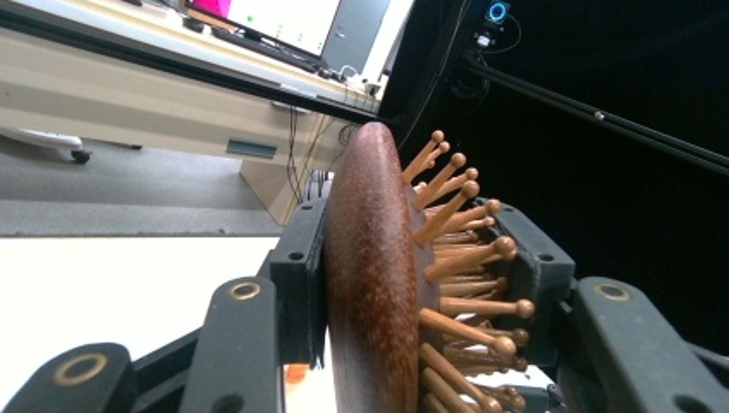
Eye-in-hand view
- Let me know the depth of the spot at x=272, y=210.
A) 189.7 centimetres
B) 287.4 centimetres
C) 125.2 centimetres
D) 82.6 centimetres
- A)
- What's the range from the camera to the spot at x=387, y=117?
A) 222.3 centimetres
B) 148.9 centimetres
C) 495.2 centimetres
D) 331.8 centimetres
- B)
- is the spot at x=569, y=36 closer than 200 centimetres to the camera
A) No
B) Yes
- B)
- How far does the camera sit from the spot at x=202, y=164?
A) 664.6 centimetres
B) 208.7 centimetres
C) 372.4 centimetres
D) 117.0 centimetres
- B)
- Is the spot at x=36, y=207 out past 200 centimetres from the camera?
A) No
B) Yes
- A)
